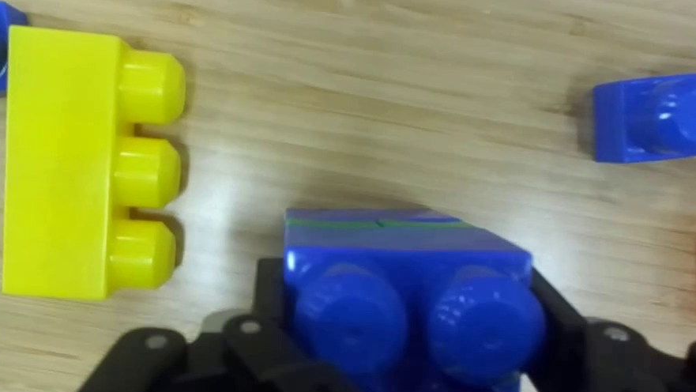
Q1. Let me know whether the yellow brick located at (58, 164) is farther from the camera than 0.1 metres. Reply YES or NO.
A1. YES

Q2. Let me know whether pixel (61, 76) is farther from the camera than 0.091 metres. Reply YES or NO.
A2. YES

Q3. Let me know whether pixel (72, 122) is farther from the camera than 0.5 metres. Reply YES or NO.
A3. NO

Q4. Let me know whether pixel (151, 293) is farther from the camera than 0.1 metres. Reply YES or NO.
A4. YES

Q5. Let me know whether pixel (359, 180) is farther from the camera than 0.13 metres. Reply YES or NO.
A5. YES

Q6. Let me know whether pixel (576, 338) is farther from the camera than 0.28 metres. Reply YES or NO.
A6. NO

